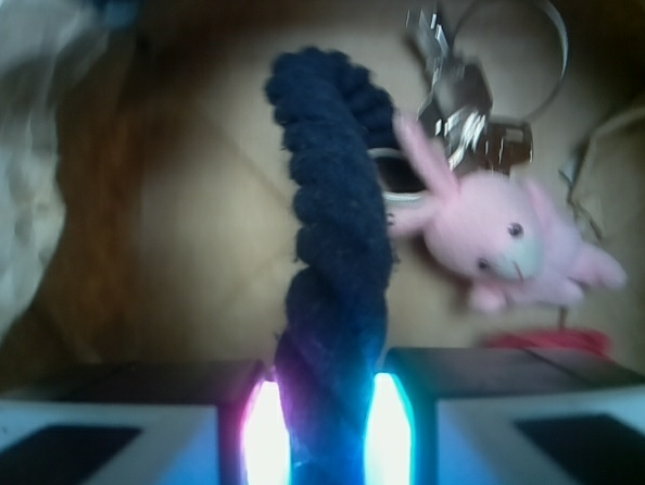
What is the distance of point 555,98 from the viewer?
0.142m

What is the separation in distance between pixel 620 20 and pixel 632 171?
0.061 meters

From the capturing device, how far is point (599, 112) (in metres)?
0.142

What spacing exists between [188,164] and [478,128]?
0.115m

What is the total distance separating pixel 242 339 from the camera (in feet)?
0.476

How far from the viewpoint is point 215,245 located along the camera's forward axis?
0.144 m

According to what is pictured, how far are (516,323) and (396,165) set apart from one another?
8.2 cm

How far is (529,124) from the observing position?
0.142m

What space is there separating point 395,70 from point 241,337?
0.408 ft

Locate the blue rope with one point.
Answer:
(334,239)

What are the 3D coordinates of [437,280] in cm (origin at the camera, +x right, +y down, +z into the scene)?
(4.6, 1.5, 14.5)

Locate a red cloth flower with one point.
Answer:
(546, 340)

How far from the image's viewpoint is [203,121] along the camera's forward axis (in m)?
0.141

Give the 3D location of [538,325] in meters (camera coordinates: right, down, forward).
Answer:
(0.090, 0.034, 0.147)

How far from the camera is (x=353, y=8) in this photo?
0.142 metres

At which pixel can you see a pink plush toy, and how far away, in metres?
(504,233), 0.119 metres

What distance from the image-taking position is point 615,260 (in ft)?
0.476
